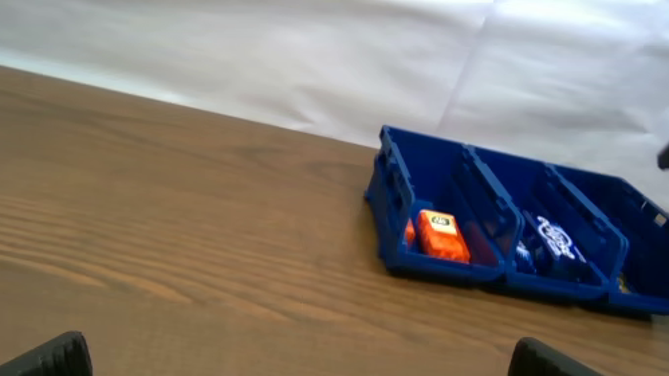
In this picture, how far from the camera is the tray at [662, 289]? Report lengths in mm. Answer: about 453 millimetres
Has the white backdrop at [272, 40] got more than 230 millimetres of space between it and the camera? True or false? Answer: true
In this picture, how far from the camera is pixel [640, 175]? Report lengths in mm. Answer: about 675 millimetres
